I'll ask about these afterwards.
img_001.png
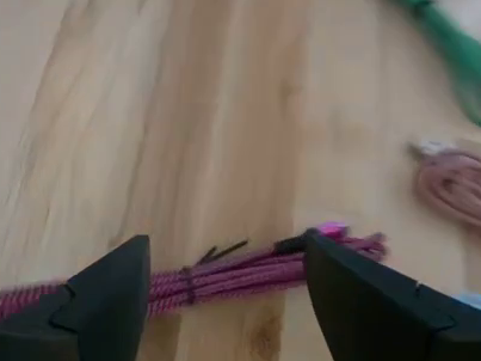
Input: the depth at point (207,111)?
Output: about 19.3 centimeters
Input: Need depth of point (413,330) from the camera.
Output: about 6.5 centimeters
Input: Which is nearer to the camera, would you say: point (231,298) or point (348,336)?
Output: point (348,336)
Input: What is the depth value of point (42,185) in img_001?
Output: about 16.2 centimeters
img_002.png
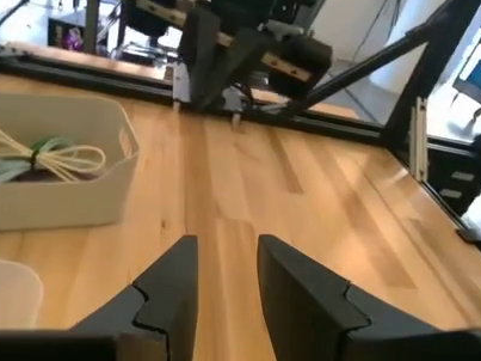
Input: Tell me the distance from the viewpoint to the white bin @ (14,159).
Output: about 35.9 centimeters
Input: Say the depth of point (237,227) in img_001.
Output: about 17.7 centimeters
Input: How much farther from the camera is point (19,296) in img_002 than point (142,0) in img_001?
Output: 8.0 centimeters
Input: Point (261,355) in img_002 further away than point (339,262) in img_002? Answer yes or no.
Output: no
